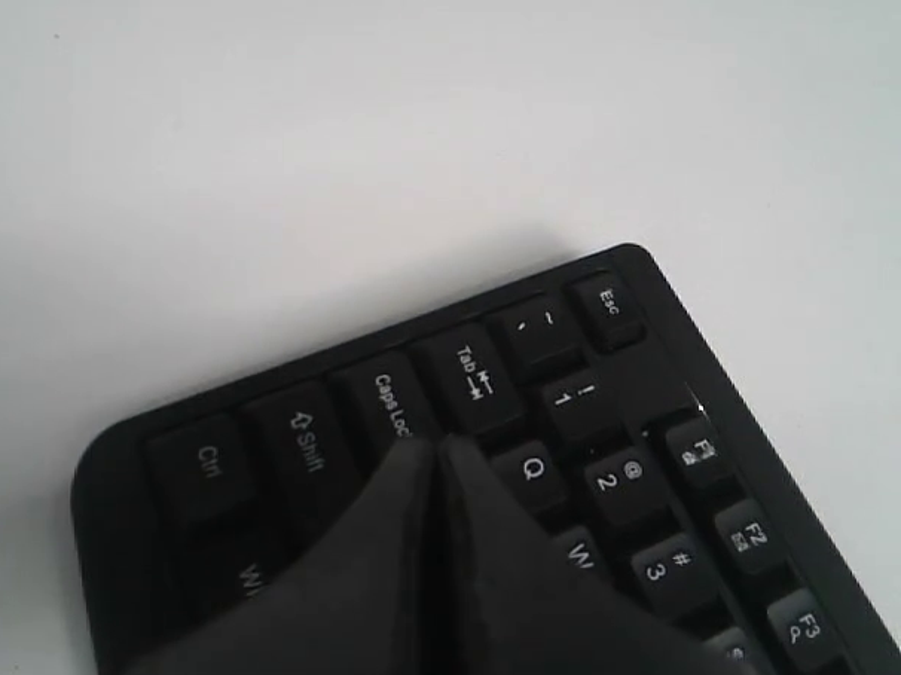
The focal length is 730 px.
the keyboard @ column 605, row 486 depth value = 15.1 centimeters
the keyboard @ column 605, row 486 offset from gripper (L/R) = right: 3.6 centimeters
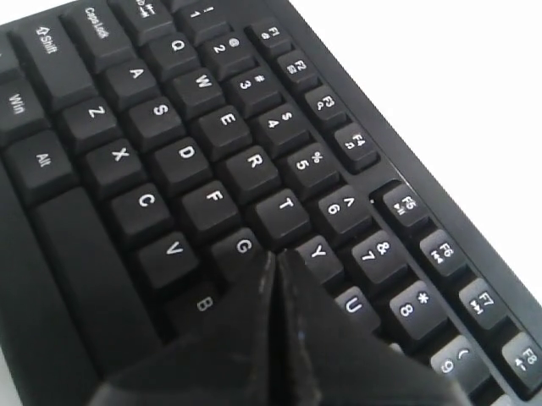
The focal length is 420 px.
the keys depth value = 13.9 centimeters
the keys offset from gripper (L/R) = left: 2.9 centimeters
